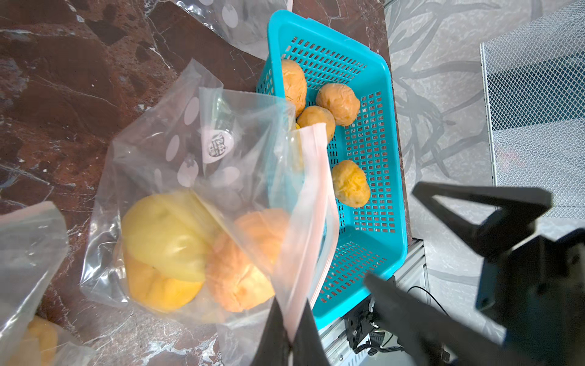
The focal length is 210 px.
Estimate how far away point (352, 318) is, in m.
0.423
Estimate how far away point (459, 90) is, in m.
0.550
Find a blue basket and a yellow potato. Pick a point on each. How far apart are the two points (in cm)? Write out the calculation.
Blue basket: pixel (334, 59), depth ≈ 32.0 cm
Yellow potato: pixel (350, 181), depth ≈ 36.7 cm
Offset in the image plane ≈ 18.3 cm
Depth offset = 36.7 − 32.0 = 4.7 cm
Distance = √(offset in the image plane² + depth offset²) = √(18.3² + 4.7²) = 18.9 cm
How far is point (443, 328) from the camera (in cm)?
9.9
